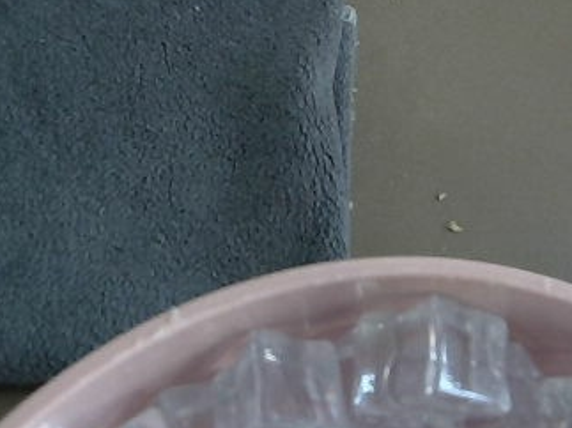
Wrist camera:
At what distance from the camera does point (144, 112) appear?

23.5 centimeters

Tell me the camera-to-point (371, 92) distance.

25.9 centimeters

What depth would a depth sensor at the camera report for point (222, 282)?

22.8 centimeters

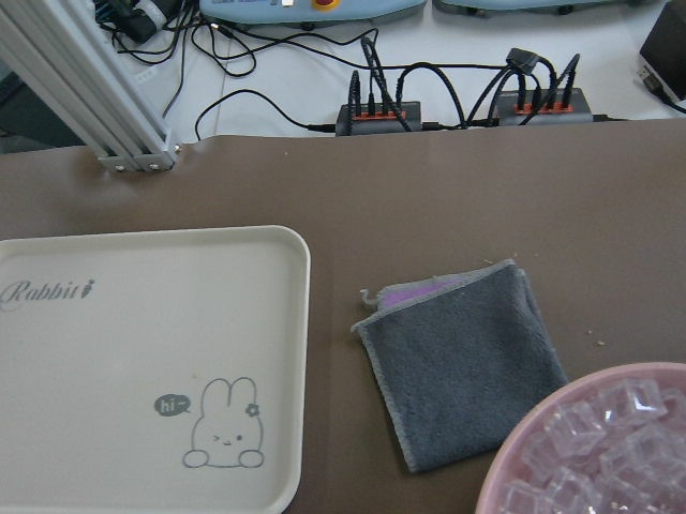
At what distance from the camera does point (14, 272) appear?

42.9 centimeters

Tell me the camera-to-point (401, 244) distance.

39.9 centimeters

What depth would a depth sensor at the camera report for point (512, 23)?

59.7 centimeters

